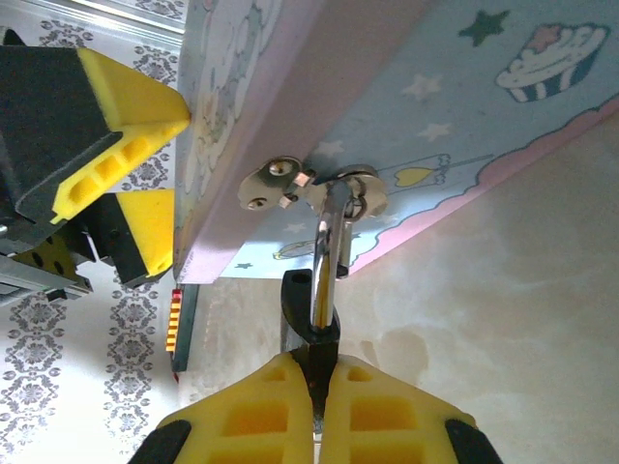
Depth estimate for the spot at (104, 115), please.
about 4.8in
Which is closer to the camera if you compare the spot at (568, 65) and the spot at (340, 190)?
the spot at (568, 65)
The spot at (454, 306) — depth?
about 4.7in
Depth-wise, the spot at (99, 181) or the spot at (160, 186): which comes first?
the spot at (99, 181)
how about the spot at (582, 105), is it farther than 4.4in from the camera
no
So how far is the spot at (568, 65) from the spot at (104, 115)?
about 4.9in
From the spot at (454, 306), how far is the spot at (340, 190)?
about 2.3in
